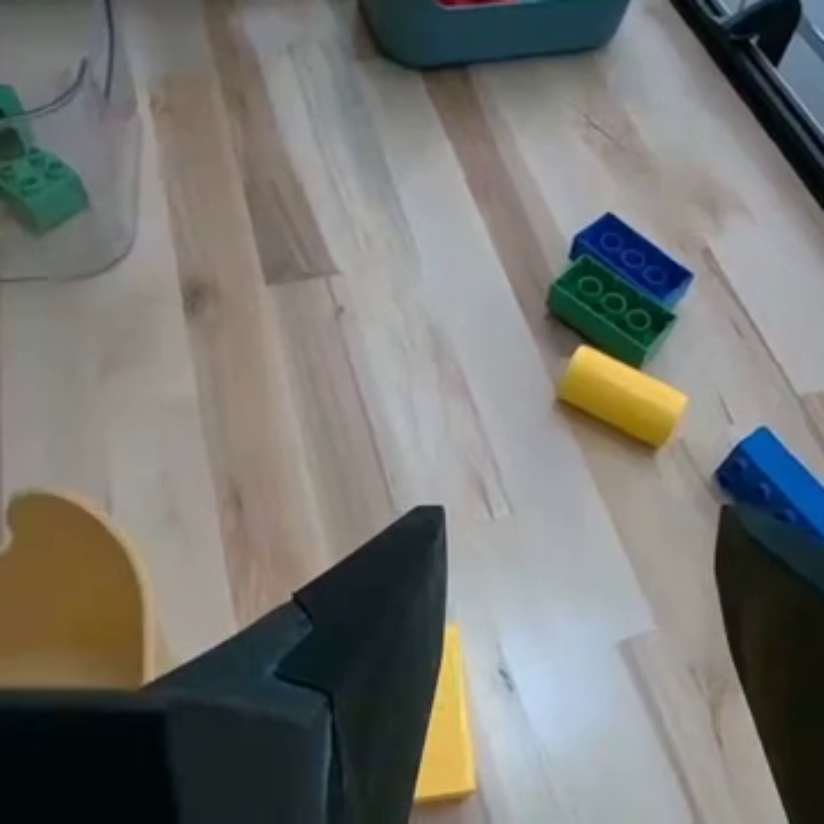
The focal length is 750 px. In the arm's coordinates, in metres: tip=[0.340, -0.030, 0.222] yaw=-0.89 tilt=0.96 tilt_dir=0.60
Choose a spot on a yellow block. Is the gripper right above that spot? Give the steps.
Yellow block: at (446, 767)
Spot straight below the gripper: (475, 768)
Error right in the image ≈ -0.010 m
Error up in the image ≈ 0.000 m
Image right, in the arm's axes = (cos(yaw), sin(yaw)) = (cos(-0.89), sin(-0.89)) = (0.629, -0.777)
Image up, in the arm's axes = (-sin(yaw), cos(yaw)) = (0.777, 0.629)
Move = error right × image right + error up × image up = -0.010 × (0.629, -0.777) + 0.000 × (0.777, 0.629) = (-0.006, 0.008) m
New position = tip + move = (0.340, -0.030) + (-0.006, 0.008) = (0.334, -0.022) m
Length of the move = √((-0.006)² + 0.008²) = 0.010 m
Lined up (within 0.02 m)? 0.010 < 0.02, so yes
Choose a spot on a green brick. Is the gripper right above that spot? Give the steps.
Green brick: at (601, 305)
Spot straight below the gripper: (475, 768)
Error right in the image ≈ 0.062 m
Error up in the image ≈ 0.230 m
Image right, in the arm's axes = (cos(yaw), sin(yaw)) = (cos(-0.89), sin(-0.89)) = (0.629, -0.777)
Image up, in the arm's axes = (-sin(yaw), cos(yaw)) = (0.777, 0.629)
Move = error right × image right + error up × image up = 0.062 × (0.629, -0.777) + 0.230 × (0.777, 0.629) = (0.218, 0.096) m
New position = tip + move = (0.340, -0.030) + (0.218, 0.096) = (0.558, 0.066) m
Length of the move = √(0.218² + 0.096²) = 0.238 m
Lined up (within 0.02 m)? 0.238 ≥ 0.02, so no
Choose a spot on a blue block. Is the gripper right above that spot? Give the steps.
Blue block: at (605, 238)
Spot straight below the gripper: (475, 768)
Error right in the image ≈ 0.069 m
Error up in the image ≈ 0.282 m
Image right, in the arm's axes = (cos(yaw), sin(yaw)) = (cos(-0.89), sin(-0.89)) = (0.629, -0.777)
Image up, in the arm's axes = (-sin(yaw), cos(yaw)) = (0.777, 0.629)
Move = error right × image right + error up × image up = 0.069 × (0.629, -0.777) + 0.282 × (0.777, 0.629) = (0.263, 0.124) m
New position = tip + move = (0.340, -0.030) + (0.263, 0.124) = (0.603, 0.094) m
Length of the move = √(0.263² + 0.124²) = 0.291 m
Lined up (within 0.02 m)? 0.291 ≥ 0.02, so no
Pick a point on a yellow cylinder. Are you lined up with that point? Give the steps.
Yellow cylinder: at (617, 393)
Spot straight below the gripper: (475, 768)
Error right in the image ≈ 0.066 m
Error up in the image ≈ 0.172 m
Image right, in the arm's axes = (cos(yaw), sin(yaw)) = (cos(-0.89), sin(-0.89)) = (0.629, -0.777)
Image up, in the arm's axes = (-sin(yaw), cos(yaw)) = (0.777, 0.629)
Move = error right × image right + error up × image up = 0.066 × (0.629, -0.777) + 0.172 × (0.777, 0.629) = (0.175, 0.057) m
New position = tip + move = (0.340, -0.030) + (0.175, 0.057) = (0.515, 0.027) m
Length of the move = √(0.175² + 0.057²) = 0.184 m
Lined up (within 0.02 m)? 0.184 ≥ 0.02, so no
